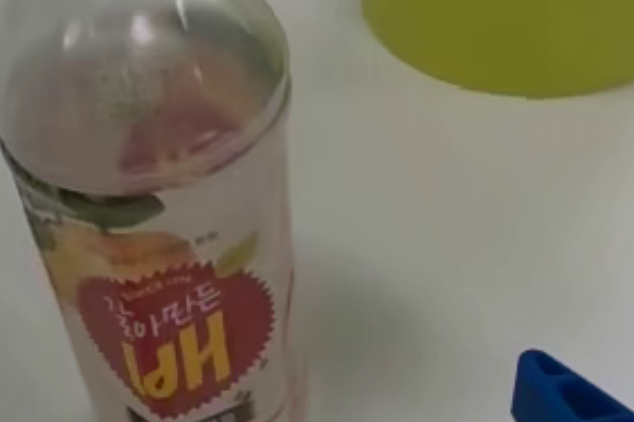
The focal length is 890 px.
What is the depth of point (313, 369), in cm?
31.1
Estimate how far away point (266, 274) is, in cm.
21.4
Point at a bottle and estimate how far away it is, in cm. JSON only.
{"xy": [140, 111], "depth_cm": 17.4}
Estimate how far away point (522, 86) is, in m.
0.401
